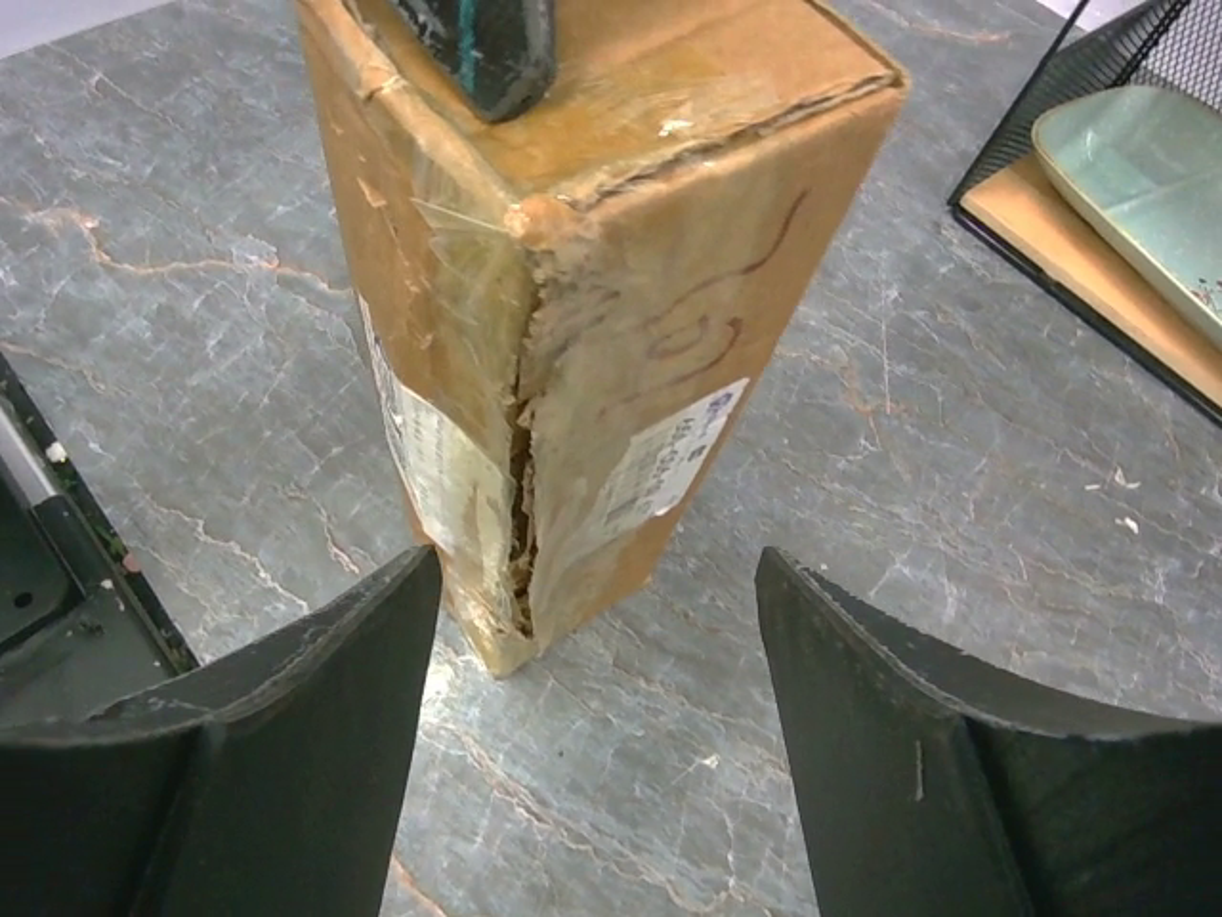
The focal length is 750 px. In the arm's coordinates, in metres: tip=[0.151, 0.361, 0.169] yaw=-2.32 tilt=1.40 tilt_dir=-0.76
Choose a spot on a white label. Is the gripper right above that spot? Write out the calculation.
White label: at (663, 459)
Where the gripper would land: (567, 725)
Offset right in the picture ≈ 0.018 m
Offset up in the picture ≈ 0.038 m
Picture right, in the arm's axes = (cos(yaw), sin(yaw)) = (cos(-2.32), sin(-2.32)) = (-0.681, -0.732)
Picture up, in the arm's axes = (-sin(yaw), cos(yaw)) = (0.732, -0.681)
Move = offset right × picture right + offset up × picture up = 0.018 × (-0.681, -0.732) + 0.038 × (0.732, -0.681) = (0.016, -0.039) m
Goal = tip + move = (0.151, 0.361) + (0.016, -0.039) = (0.167, 0.322) m
Distance to move = √(0.016² + (-0.039)²) = 0.042 m
Lined up (within 0.02 m)? 0.042 ≥ 0.02, so no
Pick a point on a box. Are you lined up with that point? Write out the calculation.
Box: at (583, 272)
Where the gripper would land: (567, 725)
Offset right in the picture ≈ -0.007 m, after correcting for the viewing angle (in raw pixels, the point is right of the landing spot)
Offset up in the picture ≈ 0.015 m
Picture right, in the arm's axes = (cos(yaw), sin(yaw)) = (cos(-2.32), sin(-2.32)) = (-0.681, -0.732)
Picture up, in the arm's axes = (-sin(yaw), cos(yaw)) = (0.732, -0.681)
Move = offset right × picture right + offset up × picture up = -0.007 × (-0.681, -0.732) + 0.015 × (0.732, -0.681) = (0.016, -0.005) m
Goal = tip + move = (0.151, 0.361) + (0.016, -0.005) = (0.167, 0.356) m
Distance to move = √(0.016² + (-0.005)²) = 0.017 m
Lined up (within 0.02 m)? 0.017 < 0.02, so yes
